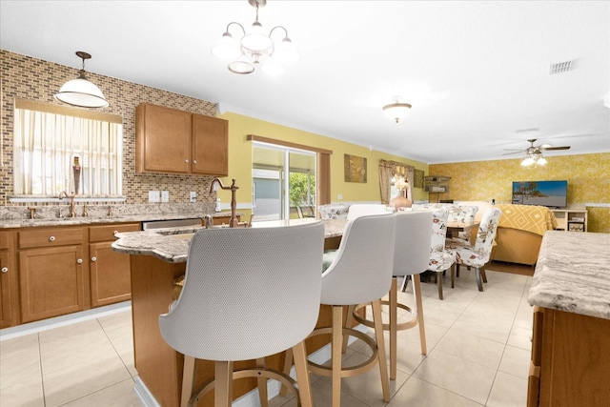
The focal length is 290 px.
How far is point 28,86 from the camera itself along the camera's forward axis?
279 centimetres

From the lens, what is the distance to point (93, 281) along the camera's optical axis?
2.73 m

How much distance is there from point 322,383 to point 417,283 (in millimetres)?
883

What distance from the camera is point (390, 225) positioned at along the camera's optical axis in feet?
4.62

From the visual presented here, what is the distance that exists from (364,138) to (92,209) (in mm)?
5158

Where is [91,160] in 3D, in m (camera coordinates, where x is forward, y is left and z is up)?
(3.18, 2.33, 0.47)

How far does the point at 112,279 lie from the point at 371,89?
3.55 meters

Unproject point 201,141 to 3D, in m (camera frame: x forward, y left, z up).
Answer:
(3.67, 1.31, 0.78)

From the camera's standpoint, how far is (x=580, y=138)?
6.34 meters

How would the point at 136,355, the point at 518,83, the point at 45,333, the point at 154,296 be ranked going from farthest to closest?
1. the point at 518,83
2. the point at 45,333
3. the point at 136,355
4. the point at 154,296

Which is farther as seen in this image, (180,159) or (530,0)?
(180,159)

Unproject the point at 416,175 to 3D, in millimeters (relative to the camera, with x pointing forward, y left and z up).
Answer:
(9500, -3638, 906)

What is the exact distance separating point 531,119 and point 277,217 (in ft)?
15.0

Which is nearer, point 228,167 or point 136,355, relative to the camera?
point 136,355

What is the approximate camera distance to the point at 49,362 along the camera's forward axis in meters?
2.01

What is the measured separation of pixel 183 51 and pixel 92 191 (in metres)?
1.81

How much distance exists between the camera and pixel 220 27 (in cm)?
230

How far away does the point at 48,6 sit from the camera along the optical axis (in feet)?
6.78

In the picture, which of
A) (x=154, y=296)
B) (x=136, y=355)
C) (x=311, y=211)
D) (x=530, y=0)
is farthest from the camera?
(x=311, y=211)

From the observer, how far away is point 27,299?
2412mm

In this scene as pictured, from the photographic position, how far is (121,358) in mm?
2047

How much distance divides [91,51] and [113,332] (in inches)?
100

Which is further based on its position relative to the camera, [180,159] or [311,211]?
[311,211]
